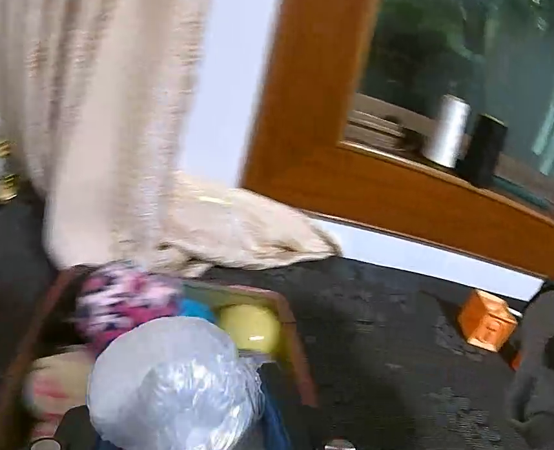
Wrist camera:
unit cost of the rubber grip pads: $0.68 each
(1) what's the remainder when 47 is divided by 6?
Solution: The remainder is 5, since 6 times 7 is 42.
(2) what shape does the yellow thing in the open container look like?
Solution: round, like a ball
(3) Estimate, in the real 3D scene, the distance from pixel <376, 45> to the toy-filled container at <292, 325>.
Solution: about 51.6 centimetres
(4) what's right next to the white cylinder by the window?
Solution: a black cylinder
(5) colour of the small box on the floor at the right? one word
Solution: orange
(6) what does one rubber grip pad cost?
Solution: Each rubber grip pad costs $0.68.
